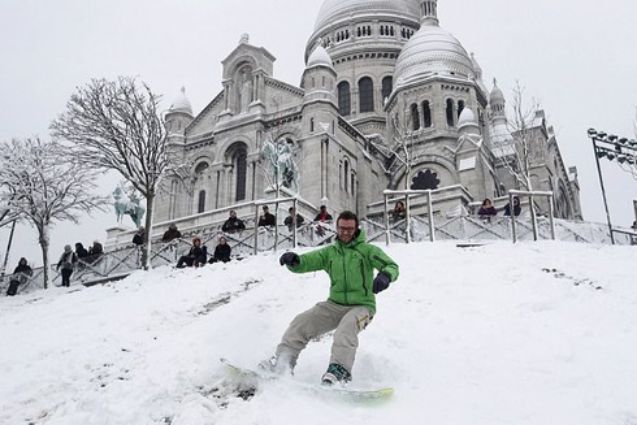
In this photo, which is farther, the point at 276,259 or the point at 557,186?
the point at 557,186

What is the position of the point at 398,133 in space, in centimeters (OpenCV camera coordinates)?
(509, -504, 3669)

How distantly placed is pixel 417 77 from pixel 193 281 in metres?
29.4

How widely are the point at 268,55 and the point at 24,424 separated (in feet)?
103

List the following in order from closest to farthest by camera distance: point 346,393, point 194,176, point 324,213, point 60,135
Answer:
point 346,393 < point 324,213 < point 60,135 < point 194,176

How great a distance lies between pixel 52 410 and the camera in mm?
5232

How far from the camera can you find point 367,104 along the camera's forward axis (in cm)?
4334

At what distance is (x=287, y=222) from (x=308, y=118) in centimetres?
1313

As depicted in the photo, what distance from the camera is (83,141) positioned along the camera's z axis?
805 inches

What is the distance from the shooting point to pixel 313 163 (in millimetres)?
28156

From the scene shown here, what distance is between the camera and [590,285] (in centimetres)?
812

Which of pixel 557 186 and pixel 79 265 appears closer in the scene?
pixel 79 265

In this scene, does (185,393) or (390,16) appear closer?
(185,393)

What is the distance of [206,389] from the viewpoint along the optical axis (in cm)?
509

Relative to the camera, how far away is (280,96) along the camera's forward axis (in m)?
32.3

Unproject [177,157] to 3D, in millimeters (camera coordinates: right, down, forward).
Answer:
(-7341, -2862, 30713)

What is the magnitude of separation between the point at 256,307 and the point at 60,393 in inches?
105

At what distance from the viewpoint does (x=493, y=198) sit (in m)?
31.7

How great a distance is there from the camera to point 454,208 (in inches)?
1102

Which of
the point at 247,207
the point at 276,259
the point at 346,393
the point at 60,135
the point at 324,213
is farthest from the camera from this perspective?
the point at 247,207

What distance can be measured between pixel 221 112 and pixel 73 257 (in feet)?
57.9

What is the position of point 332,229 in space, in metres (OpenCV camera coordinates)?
(0.34, 0.40, 14.12)

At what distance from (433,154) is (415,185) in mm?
2112
